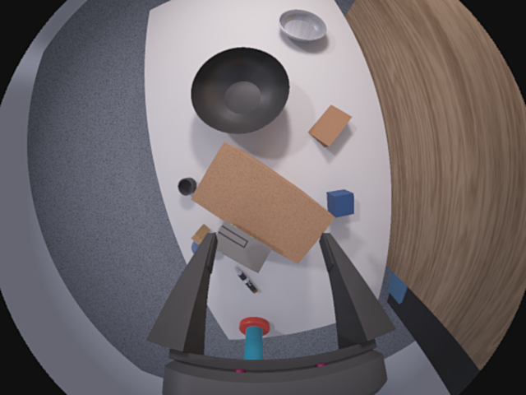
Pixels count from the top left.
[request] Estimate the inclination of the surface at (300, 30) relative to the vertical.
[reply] about 90°
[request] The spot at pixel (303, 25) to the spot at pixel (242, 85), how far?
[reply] about 215 mm
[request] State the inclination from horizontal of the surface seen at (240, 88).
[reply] about 0°
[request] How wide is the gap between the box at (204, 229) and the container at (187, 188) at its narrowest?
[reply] about 66 mm
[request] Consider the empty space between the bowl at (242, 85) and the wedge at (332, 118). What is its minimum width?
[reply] about 72 mm
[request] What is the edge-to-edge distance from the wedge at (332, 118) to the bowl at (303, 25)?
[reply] about 144 mm
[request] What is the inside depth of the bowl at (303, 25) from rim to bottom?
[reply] about 24 mm
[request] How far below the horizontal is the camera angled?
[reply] about 77°
